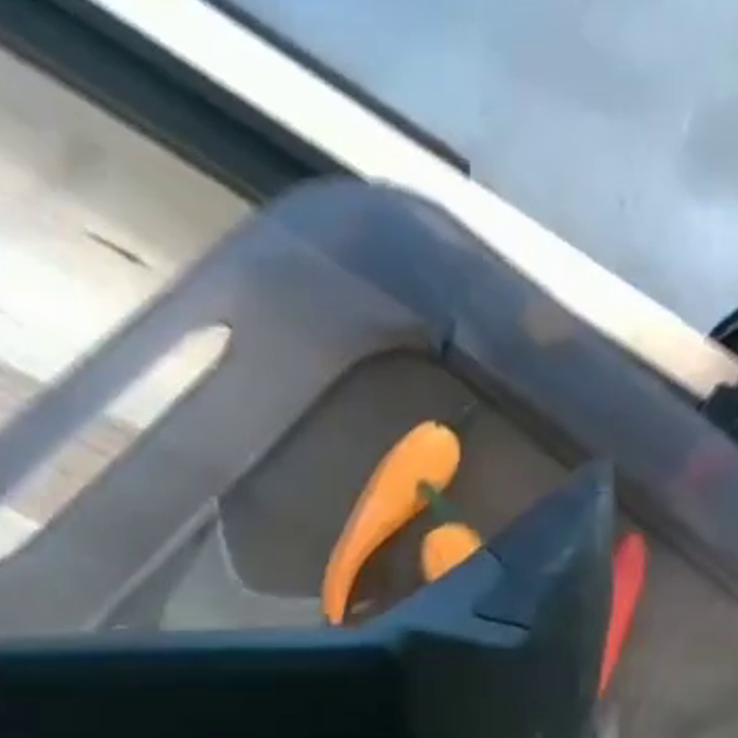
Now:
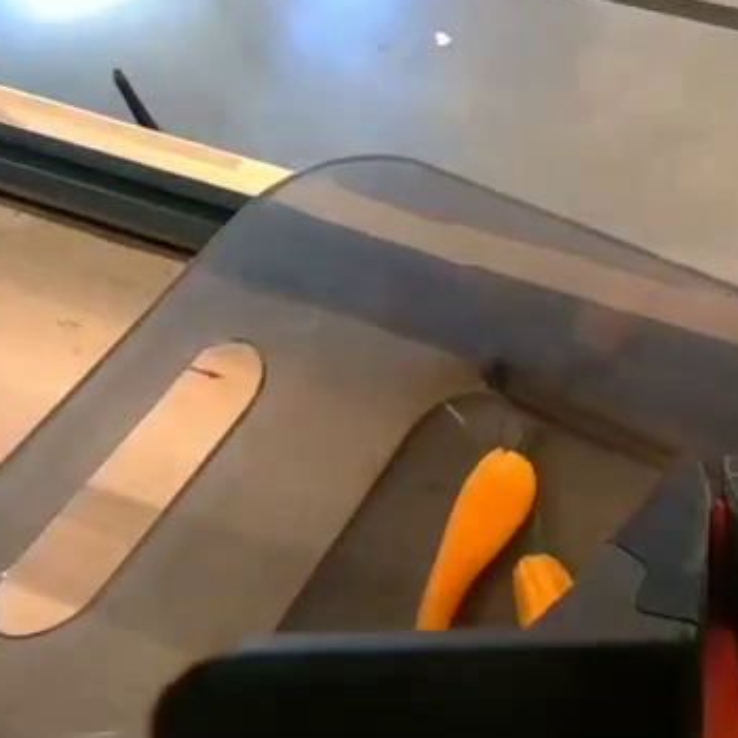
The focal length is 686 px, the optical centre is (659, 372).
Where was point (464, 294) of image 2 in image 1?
[424, 257]
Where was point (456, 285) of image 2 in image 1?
[417, 246]
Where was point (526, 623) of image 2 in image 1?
[428, 581]
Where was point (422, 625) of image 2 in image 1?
[334, 567]
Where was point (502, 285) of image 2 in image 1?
[464, 262]
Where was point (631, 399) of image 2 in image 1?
[559, 400]
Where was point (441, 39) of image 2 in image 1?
out of view
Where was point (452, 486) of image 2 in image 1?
[377, 437]
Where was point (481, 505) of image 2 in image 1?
[407, 470]
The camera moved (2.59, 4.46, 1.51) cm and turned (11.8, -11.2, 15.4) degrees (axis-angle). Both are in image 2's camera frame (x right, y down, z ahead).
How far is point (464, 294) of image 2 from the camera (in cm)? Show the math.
Same point in image 1: (424, 257)
Lens distortion: small
Corrected for the turn = (424, 257) rotated by (-11.8, 11.2, -15.4) degrees = (564, 446)
Disparity in y = 446 - 294 = 152 px
Pixels from centre = 446 - 372 = 74 px
Depth = (focal length × move down - pixels from centre × move ahead) / disparity = (686 × 4.46 - 74 × 1.51) / 152 = (3059.56 - 111.74) / 152 = 2947.82 / 152 = 19.4 cm
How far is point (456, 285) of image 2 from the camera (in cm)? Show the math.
Same point in image 1: (417, 246)
Lens distortion: small
Corrected for the turn = (417, 246) rotated by (-11.8, 11.2, -15.4) degrees = (555, 437)
Disparity in y = 437 - 285 = 152 px
Pixels from centre = 437 - 372 = 65 px
Depth = (focal length × move down - pixels from centre × move ahead) / disparity = (686 × 4.46 - 65 × 1.51) / 152 = (3059.56 - 98.15) / 152 = 2961.41 / 152 = 19.5 cm
